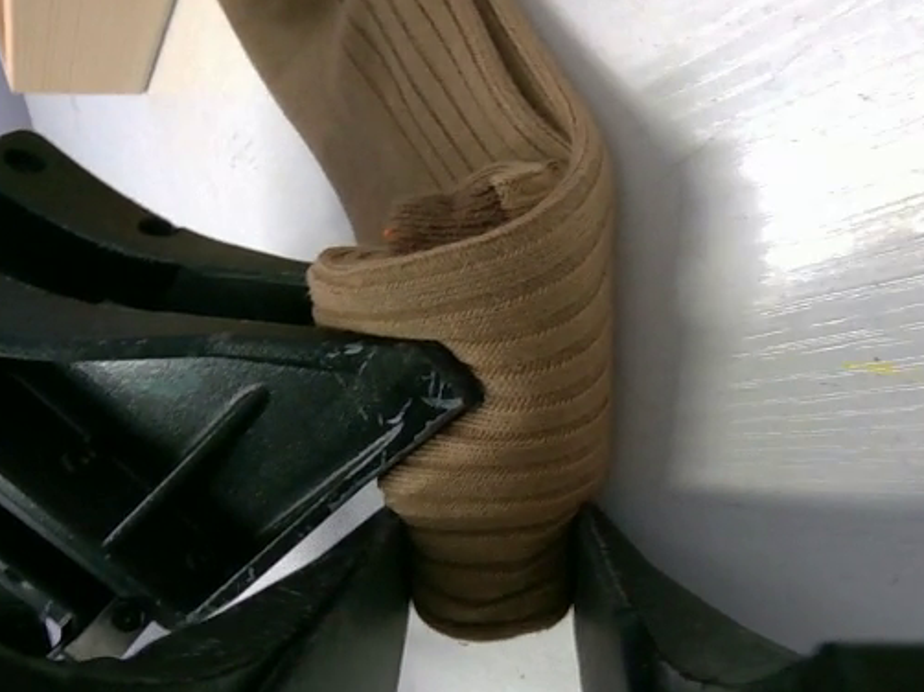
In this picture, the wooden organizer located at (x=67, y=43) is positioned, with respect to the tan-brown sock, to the left.
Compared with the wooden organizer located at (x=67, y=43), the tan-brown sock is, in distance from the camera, closer.
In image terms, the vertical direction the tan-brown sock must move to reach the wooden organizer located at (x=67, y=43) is up.
